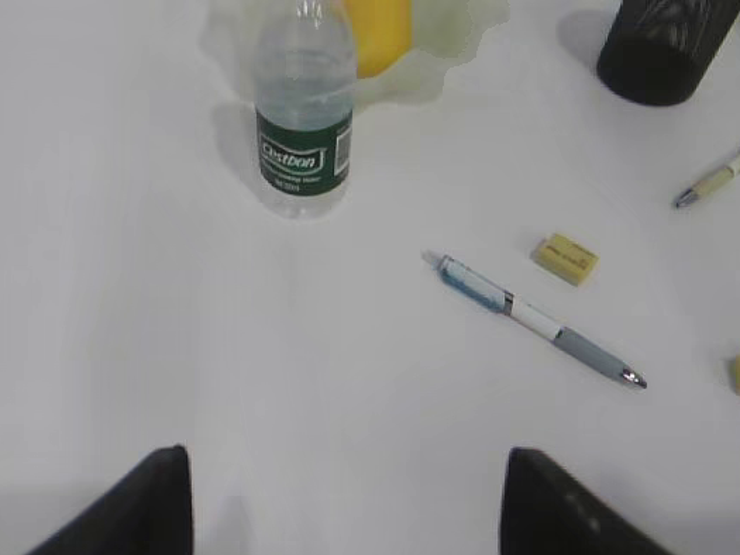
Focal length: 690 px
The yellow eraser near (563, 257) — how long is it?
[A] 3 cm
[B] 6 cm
A
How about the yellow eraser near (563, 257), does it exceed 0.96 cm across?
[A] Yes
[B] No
A
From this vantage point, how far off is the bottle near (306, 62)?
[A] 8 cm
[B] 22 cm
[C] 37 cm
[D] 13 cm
C
